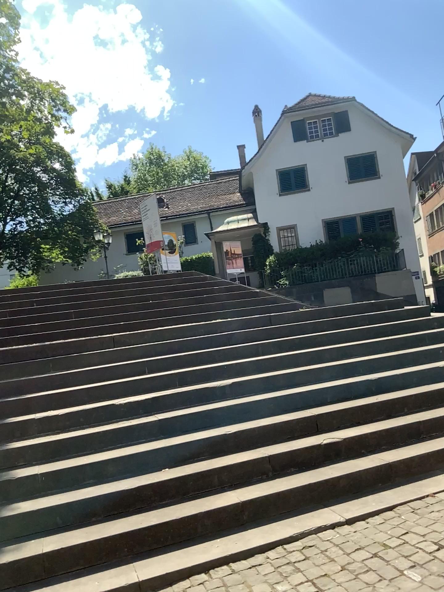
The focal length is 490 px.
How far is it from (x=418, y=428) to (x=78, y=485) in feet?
9.18

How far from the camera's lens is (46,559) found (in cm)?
279

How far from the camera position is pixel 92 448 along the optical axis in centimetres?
379

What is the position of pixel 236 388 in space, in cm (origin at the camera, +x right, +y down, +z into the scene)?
(13, 92, 480)

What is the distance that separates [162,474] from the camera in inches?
138

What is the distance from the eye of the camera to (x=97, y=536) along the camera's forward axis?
2959mm

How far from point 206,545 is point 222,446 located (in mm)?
1003

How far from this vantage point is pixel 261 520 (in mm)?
3141

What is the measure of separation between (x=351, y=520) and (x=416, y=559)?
55cm

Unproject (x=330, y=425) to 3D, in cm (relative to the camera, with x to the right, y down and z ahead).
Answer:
(91, 111, 417)

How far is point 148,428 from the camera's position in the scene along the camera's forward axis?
4.08m

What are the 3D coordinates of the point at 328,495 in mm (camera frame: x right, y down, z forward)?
(720, 1369, 3365)

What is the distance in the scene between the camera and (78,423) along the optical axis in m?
4.13

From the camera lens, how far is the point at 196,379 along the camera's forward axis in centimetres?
496

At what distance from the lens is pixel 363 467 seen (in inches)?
144
